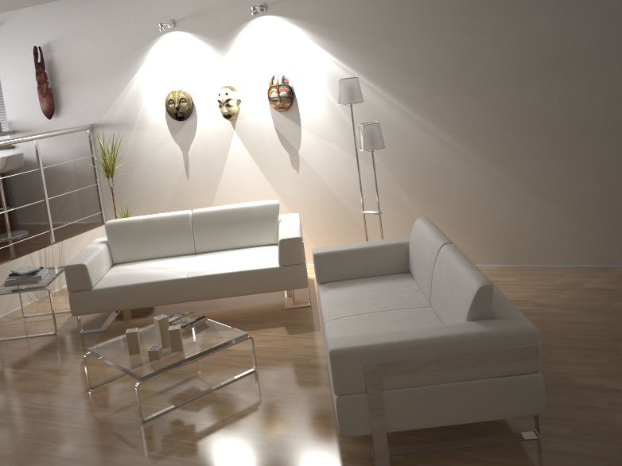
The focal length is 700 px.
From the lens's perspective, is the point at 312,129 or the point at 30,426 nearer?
the point at 30,426

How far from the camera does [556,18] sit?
16.8ft

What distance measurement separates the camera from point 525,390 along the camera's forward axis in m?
3.12

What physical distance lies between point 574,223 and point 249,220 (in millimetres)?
2533

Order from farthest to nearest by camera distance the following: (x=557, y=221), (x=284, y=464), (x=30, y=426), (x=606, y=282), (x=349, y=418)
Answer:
(x=557, y=221)
(x=606, y=282)
(x=30, y=426)
(x=284, y=464)
(x=349, y=418)

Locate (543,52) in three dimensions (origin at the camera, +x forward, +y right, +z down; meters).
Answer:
(5.22, 1.75, -1.36)

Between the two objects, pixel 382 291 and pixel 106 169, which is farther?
pixel 106 169

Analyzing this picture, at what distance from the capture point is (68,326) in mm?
5577

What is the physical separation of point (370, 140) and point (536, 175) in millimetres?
1349

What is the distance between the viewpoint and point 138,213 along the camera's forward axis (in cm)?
709

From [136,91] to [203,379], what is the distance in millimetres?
3475

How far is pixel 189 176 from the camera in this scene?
6734 millimetres

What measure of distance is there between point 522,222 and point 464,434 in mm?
2610

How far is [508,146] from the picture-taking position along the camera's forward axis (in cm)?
551

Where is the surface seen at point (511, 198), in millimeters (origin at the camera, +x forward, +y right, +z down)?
(5615, 1580, -281)

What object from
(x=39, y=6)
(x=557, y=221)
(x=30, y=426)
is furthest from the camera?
(x=39, y=6)

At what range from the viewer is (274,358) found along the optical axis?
4.52m

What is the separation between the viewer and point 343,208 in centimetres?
620

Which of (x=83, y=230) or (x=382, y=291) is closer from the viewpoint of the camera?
(x=382, y=291)

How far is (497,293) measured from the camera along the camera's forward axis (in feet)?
11.5

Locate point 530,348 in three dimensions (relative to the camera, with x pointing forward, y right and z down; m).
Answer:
(3.08, 0.92, 0.48)

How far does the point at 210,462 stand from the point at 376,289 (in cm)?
145

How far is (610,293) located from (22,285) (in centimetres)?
429
